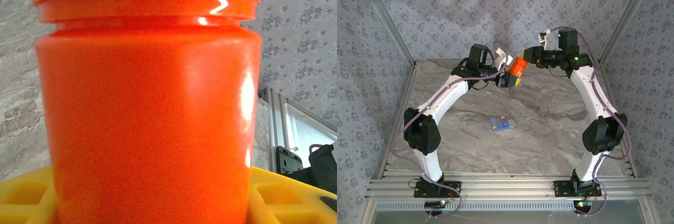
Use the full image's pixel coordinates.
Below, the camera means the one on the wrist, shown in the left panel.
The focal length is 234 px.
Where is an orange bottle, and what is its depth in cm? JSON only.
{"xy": [147, 121], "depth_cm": 4.7}
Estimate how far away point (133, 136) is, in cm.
4.8
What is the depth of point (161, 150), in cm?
4.8
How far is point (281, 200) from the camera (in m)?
0.067
